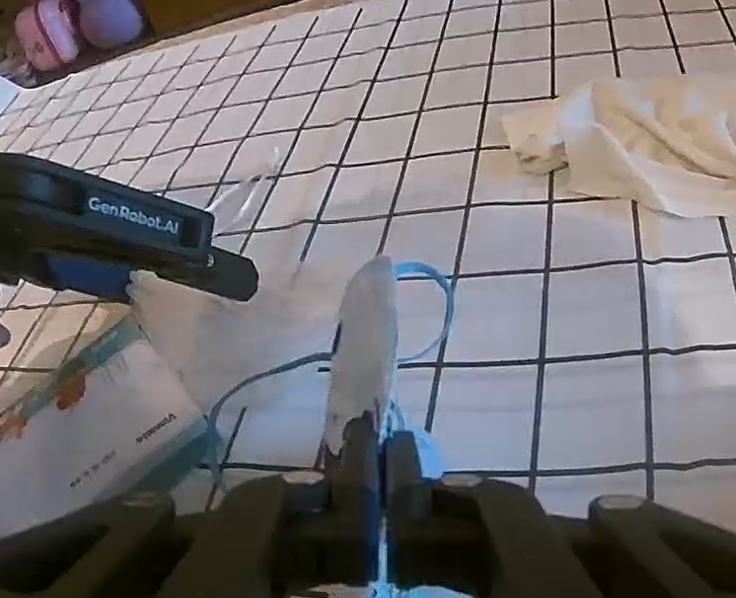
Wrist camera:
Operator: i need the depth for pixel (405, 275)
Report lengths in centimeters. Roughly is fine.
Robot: It's about 32 centimeters away.
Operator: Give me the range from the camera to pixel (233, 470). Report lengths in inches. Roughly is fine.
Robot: Approximately 11 inches.
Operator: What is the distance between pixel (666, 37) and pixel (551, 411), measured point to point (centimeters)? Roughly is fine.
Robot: approx 28 centimeters
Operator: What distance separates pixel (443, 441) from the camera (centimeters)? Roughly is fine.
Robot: Roughly 25 centimeters from the viewpoint.
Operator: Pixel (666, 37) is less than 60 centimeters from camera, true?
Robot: yep
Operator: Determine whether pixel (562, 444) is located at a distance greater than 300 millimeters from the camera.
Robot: nope
